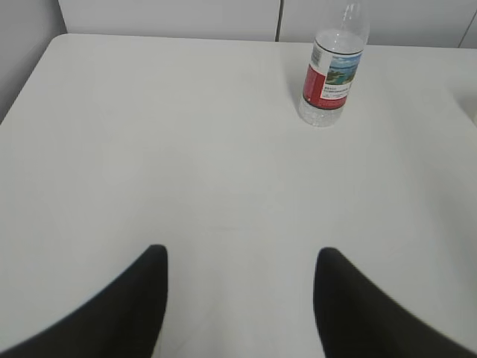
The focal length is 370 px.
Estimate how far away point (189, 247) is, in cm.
39.9
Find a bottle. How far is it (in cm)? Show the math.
Position in the image: (343, 31)
Edges: (311, 56), (357, 67)
Size in the image = √((357 - 311)² + (67 - 56)²) = 47 px
Physical size ≈ 5.9 cm
Depth = focal length · physical size / size in the image = 370 · 5.9 / 47 = 46.4 cm
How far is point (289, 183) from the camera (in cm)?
46.7
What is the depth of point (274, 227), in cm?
42.1
